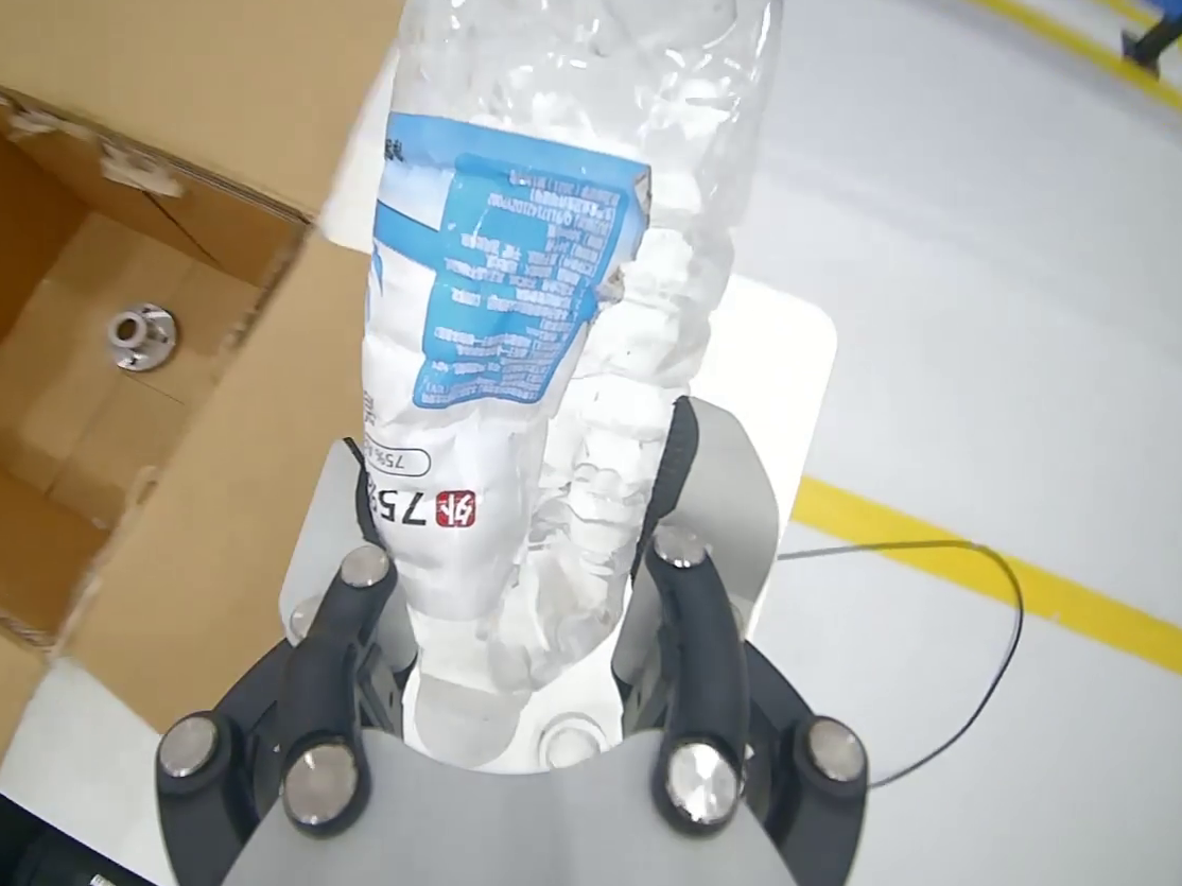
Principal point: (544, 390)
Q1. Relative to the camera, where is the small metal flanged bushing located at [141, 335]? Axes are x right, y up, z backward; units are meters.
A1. (-0.310, 0.054, -0.394)

